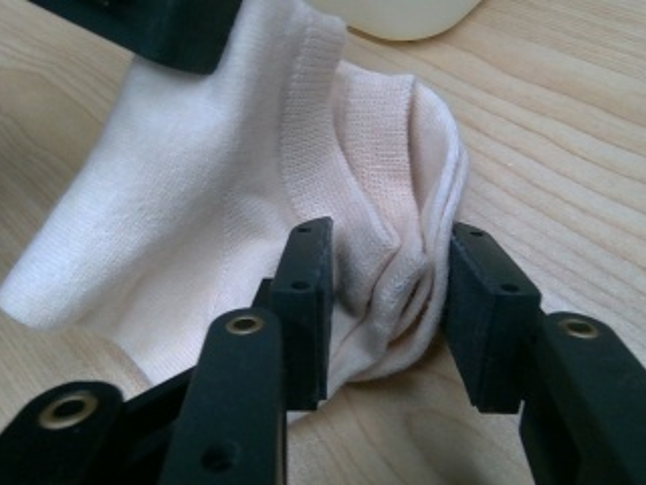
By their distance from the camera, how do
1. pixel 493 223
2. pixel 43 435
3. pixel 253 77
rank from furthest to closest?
pixel 493 223
pixel 253 77
pixel 43 435

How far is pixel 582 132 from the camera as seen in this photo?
0.422ft

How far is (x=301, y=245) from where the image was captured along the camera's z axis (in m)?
0.082

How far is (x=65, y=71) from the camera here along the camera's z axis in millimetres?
190

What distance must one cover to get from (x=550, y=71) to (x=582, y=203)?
0.055m

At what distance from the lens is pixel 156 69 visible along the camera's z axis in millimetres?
87

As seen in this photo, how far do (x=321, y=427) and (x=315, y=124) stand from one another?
6.8 cm

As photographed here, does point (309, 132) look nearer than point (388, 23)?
Yes

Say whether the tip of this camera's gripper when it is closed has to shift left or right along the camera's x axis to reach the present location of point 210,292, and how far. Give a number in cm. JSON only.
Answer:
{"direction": "left", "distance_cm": 4.0}

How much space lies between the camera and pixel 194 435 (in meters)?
0.047

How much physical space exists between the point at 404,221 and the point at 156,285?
5.5cm

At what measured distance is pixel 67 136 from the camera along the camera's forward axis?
17.0cm

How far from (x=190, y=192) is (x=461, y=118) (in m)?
0.092

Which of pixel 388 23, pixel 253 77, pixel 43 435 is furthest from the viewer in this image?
pixel 388 23

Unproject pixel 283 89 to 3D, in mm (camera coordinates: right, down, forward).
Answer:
(-8, -30, 87)

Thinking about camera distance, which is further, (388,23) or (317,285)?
(388,23)

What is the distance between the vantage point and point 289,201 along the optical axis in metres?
0.098

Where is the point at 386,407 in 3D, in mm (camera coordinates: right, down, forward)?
(15, 38, 100)

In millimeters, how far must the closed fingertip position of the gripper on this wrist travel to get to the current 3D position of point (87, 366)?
83

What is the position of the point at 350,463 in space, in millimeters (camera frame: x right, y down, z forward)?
(6, 49, 96)

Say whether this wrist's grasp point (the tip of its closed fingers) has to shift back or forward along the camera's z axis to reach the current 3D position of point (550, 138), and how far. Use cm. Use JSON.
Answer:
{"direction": "forward", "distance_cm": 1.8}

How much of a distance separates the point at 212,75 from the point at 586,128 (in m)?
0.111

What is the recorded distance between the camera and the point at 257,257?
0.319 ft

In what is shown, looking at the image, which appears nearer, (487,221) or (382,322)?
(382,322)

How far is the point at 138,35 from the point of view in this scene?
0.079m

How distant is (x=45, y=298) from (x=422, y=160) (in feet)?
0.273

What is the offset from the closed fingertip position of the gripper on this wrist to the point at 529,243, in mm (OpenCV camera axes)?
(39, -6, 2)
